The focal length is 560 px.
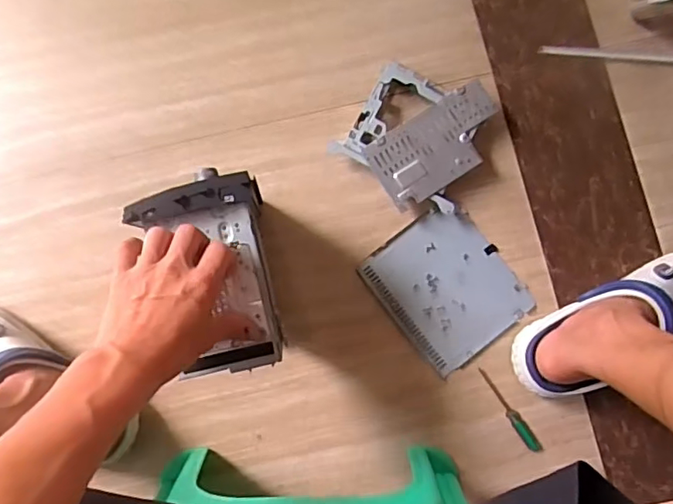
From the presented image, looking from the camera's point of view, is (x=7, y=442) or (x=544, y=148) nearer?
(x=7, y=442)

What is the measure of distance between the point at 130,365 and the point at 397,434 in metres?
0.39

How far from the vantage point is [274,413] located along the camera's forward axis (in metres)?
0.68

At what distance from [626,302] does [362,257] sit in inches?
11.61

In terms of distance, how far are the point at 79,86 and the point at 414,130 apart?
43.1cm

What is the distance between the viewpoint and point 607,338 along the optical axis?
1.765ft

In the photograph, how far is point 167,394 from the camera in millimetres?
664

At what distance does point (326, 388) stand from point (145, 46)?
49.1 cm

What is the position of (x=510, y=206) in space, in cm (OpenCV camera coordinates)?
(21.7, -5.6, 69.8)

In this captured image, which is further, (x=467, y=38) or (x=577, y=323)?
(x=467, y=38)

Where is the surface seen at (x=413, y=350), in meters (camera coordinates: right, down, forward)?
(0.094, 0.121, 0.685)

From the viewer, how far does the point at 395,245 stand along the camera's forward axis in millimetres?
695

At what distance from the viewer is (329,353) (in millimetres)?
688

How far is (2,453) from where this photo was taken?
31.1 cm

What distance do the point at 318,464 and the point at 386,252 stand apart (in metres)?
0.27

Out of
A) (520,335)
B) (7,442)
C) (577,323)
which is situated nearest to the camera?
(7,442)

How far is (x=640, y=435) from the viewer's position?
26.35 inches

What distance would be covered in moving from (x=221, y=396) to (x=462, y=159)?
0.41 metres

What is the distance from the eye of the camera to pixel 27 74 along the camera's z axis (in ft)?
2.39

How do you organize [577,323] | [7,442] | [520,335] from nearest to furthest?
[7,442], [577,323], [520,335]

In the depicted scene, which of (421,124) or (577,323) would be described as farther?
(421,124)

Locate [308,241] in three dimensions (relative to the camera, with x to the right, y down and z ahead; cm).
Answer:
(-3.5, -1.3, 69.9)

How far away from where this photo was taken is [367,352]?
68.5cm
